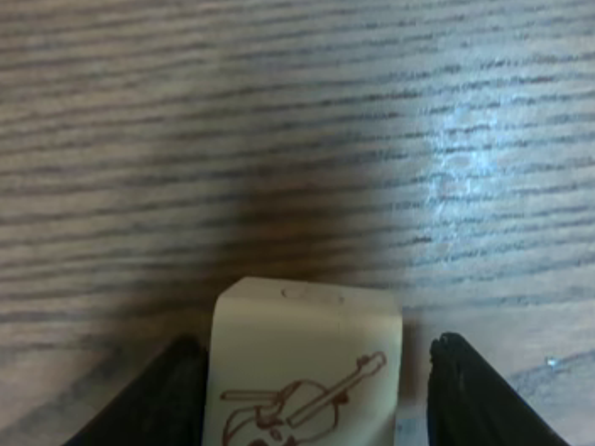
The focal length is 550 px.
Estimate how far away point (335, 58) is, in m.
0.118
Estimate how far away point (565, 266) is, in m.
0.112
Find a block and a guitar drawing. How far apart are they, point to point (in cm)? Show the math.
Block: pixel (305, 337), depth ≈ 8.6 cm
Guitar drawing: pixel (294, 416), depth ≈ 8.5 cm
Gap across the image ≈ 1.2 cm
Depth gap = 8.6 − 8.5 = 0.1 cm
Straight-line distance = √(gap across the image² + depth gap²) = √(1.2² + 0.1²) = 1.2 cm
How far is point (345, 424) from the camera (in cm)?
8.5
